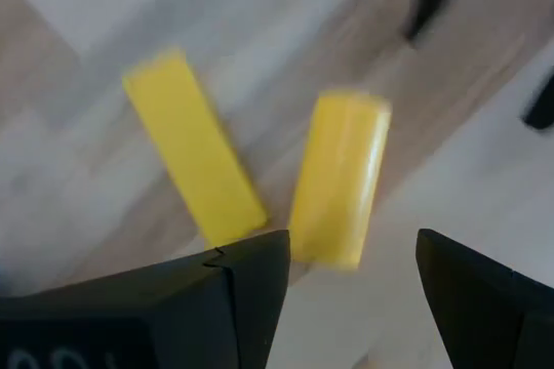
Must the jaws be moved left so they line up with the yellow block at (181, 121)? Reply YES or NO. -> YES.
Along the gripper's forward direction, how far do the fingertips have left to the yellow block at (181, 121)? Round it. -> About 4 cm.
